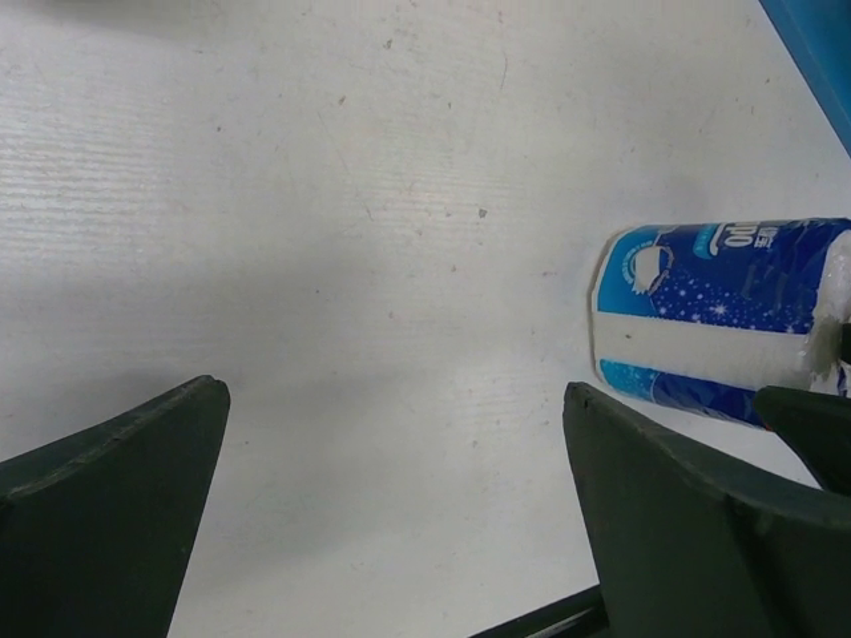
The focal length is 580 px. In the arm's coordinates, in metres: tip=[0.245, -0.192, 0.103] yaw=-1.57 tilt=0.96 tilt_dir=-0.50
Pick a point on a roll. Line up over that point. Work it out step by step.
Roll: at (716, 313)
Spot straight below the gripper: (264, 350)
Offset right in the image ≈ 0.186 m
Offset up in the image ≈ 0.014 m
Image right, in the arm's axes = (cos(yaw), sin(yaw)) = (cos(-1.57), sin(-1.57)) = (0.001, -1.000)
Image up, in the arm's axes = (-sin(yaw), cos(yaw)) = (1.000, 0.001)
Move = offset right * image right + offset up * image up = 0.186 * (0.001, -1.000) + 0.014 * (1.000, 0.001) = (0.014, -0.186) m
Goal = tip + move = (0.245, -0.192) + (0.014, -0.186) = (0.259, -0.378) m
Distance to move = sqrt(0.014^2 + (-0.186)^2) = 0.187 m
Lined up already (within 0.02 m)? 0.187 >= 0.02, so no
